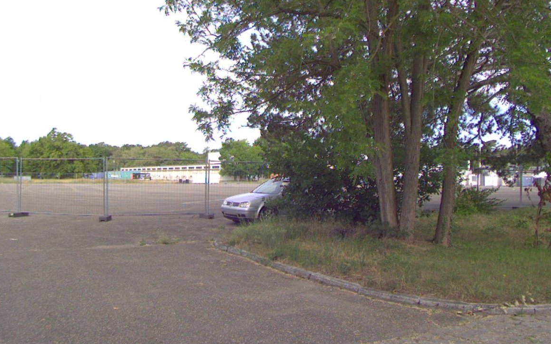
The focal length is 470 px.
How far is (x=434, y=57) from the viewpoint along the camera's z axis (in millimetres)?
6369

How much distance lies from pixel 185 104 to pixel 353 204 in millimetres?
4605

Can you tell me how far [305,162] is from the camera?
1165 centimetres

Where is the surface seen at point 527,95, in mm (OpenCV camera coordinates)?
(2861, -844, 5762)

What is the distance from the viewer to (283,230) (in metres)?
9.75

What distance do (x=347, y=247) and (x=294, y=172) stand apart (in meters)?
2.88

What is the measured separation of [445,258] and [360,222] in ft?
8.70

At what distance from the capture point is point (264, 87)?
36.3 ft

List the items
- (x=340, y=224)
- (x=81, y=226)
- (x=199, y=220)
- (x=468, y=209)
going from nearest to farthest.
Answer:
(x=340, y=224) < (x=81, y=226) < (x=199, y=220) < (x=468, y=209)

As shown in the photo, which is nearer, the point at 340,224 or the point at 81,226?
the point at 340,224

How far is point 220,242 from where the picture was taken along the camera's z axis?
9.78 metres

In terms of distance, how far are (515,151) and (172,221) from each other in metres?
15.8

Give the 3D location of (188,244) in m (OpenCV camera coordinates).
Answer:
(-1.86, 1.49, 9.86)

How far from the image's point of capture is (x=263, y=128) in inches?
704

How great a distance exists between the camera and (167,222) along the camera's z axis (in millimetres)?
13243

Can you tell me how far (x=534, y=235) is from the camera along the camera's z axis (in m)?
10.0

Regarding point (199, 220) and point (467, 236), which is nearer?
point (467, 236)

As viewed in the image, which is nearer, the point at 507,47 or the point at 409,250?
the point at 507,47

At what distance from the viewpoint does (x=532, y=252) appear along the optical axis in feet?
27.4

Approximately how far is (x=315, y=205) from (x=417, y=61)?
477 centimetres

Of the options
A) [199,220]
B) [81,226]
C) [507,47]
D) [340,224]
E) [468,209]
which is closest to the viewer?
[507,47]

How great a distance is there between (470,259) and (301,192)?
5.68 metres

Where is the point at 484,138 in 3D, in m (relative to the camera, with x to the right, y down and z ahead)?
(8.74, -1.35, 21.02)
